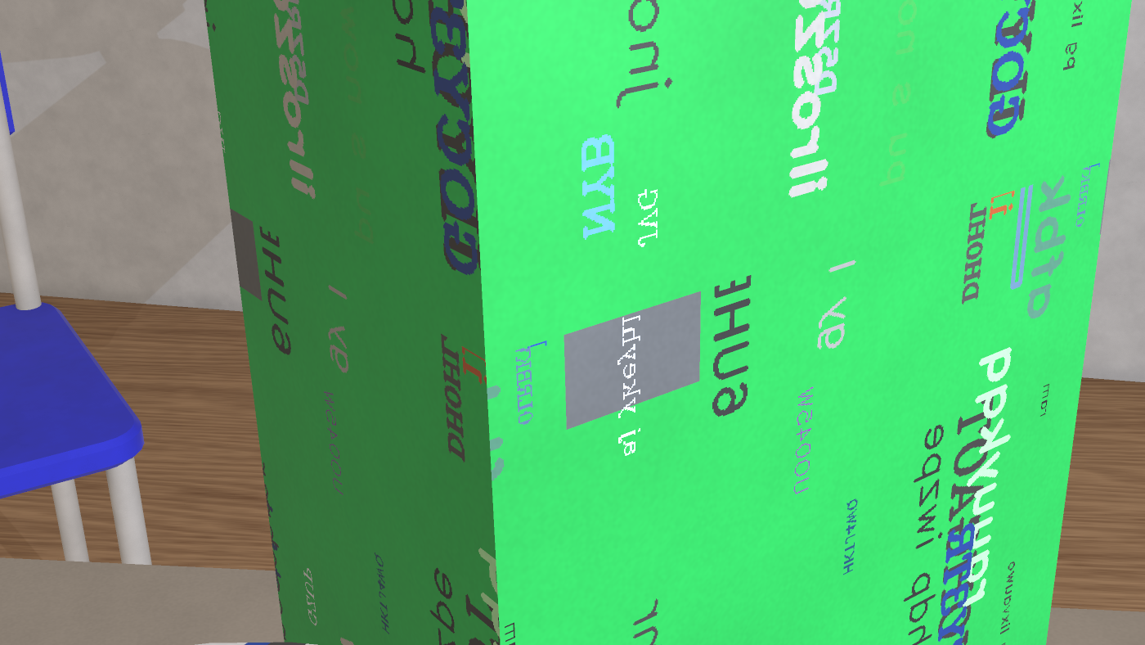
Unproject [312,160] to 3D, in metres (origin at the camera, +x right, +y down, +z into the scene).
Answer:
(-0.030, -0.019, 0.163)

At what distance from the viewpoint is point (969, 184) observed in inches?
7.12

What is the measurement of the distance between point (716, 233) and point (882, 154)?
2.7 cm

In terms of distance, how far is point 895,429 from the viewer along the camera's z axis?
18.8 cm

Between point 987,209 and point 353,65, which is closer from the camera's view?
point 353,65

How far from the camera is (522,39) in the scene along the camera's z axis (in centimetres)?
13.3

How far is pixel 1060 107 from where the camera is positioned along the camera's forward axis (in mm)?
188

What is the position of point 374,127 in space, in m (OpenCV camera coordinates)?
(-0.021, -0.020, 0.148)

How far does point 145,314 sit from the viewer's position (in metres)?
2.817

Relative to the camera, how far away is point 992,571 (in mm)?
214

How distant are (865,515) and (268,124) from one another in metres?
0.093

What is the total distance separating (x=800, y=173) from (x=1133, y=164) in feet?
7.634

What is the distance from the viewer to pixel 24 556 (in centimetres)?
201.1

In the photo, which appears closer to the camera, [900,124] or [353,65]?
[353,65]

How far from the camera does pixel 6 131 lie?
5.151 ft

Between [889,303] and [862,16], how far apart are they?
3.8cm

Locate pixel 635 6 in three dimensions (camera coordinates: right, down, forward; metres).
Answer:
(0.006, -0.031, 0.140)

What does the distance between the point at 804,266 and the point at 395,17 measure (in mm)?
57

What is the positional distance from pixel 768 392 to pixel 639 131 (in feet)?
0.134

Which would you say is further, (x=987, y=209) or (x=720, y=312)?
(x=987, y=209)

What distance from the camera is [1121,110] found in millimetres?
2271
